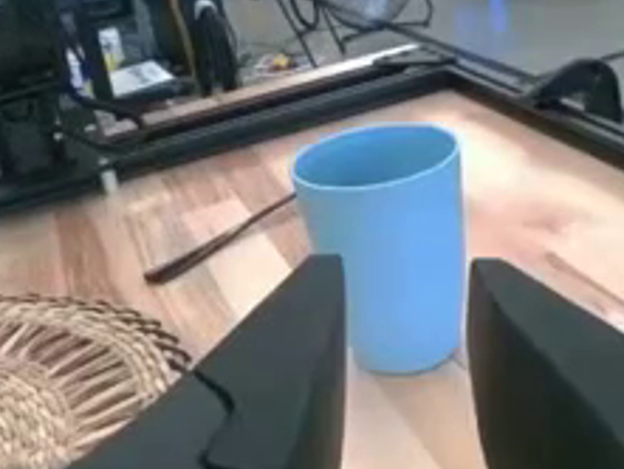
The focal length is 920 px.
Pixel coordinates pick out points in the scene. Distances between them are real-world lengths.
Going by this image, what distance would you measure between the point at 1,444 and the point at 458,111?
18.17 inches

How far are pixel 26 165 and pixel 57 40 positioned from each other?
0.107 metres

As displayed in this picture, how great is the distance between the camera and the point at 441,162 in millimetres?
381

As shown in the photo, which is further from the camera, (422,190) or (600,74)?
(600,74)

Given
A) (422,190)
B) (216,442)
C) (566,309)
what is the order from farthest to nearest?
(422,190) → (566,309) → (216,442)

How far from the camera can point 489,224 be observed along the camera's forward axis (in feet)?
1.801

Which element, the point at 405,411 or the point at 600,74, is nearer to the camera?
the point at 405,411

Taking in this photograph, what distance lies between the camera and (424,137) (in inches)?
16.77

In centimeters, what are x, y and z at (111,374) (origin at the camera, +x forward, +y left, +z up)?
(47.1, 10.0, -6.9)

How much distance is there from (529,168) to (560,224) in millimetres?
95

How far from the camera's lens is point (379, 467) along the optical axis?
1.220 feet

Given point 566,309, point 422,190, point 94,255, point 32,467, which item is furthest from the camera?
point 94,255

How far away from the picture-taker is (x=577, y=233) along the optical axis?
1.711ft

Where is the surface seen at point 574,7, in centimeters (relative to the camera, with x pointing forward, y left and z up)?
(420.1, -123.8, 107.1)

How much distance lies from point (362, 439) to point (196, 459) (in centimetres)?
33.6

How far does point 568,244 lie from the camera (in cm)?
50.9

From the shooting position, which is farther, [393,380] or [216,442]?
[393,380]

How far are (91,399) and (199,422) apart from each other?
403 millimetres

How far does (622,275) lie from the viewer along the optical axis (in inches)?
18.53

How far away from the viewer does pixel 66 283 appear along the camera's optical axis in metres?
0.586

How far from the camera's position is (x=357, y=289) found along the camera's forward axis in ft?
1.337

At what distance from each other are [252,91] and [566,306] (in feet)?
2.535

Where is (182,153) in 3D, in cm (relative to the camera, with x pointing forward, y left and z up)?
(75.9, 10.7, 6.8)
